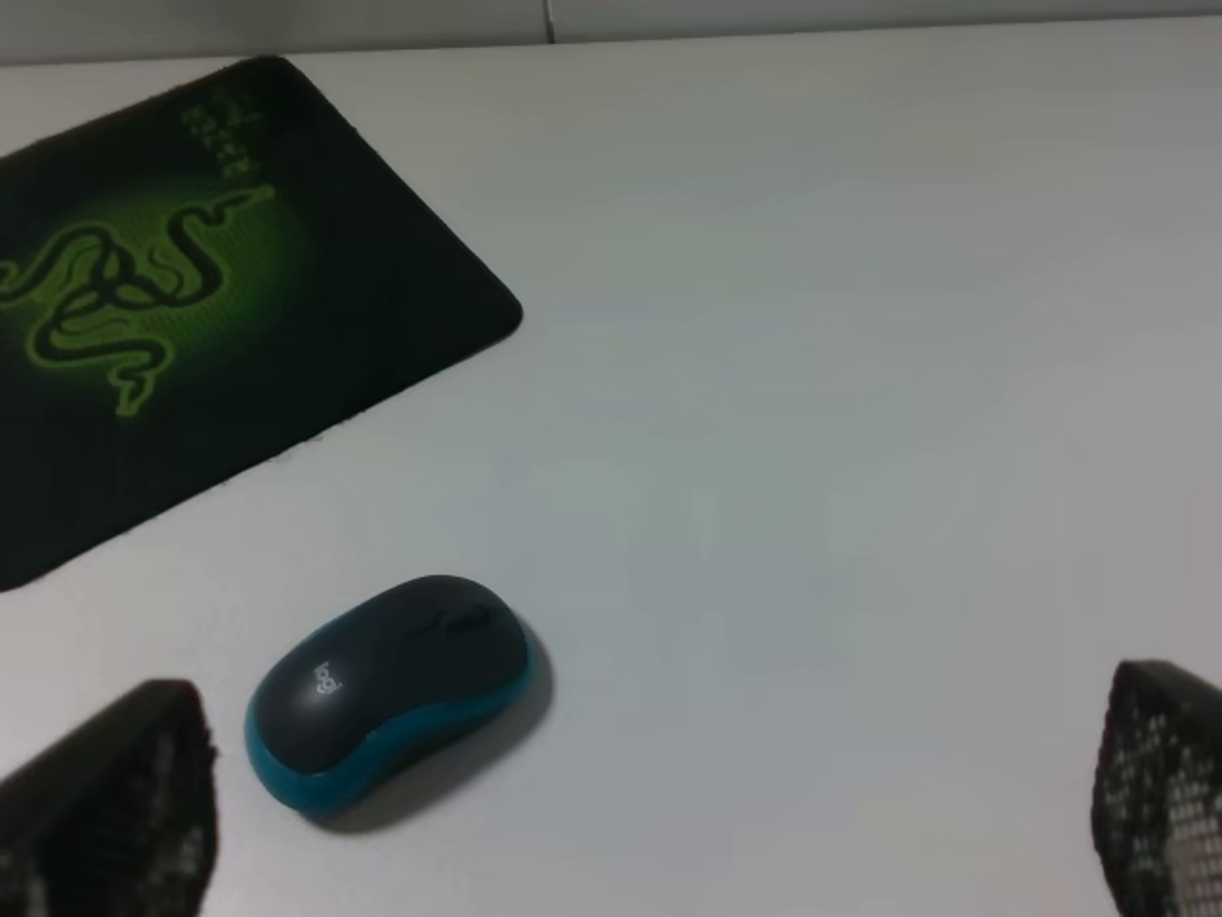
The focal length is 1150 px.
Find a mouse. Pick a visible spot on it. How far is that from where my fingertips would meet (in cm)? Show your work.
Where the fingertips would meet: pixel (652, 761), depth: about 12.0 cm
Mouse: pixel (386, 694), depth: about 36.9 cm
Forward = object depth - fingertip depth = 36.9 - 12.0 = 24.9 cm
Right of the fingertips: about -7.5 cm
Down from the fingertips: about 4.2 cm
Total distance = sqrt(forward^2 + right^2 + down^2) = sqrt(24.9^2 + (-7.5)^2 + 4.2^2) = 26.3 cm
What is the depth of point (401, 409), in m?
0.49
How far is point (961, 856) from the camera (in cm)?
36.0
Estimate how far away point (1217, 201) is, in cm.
53.3
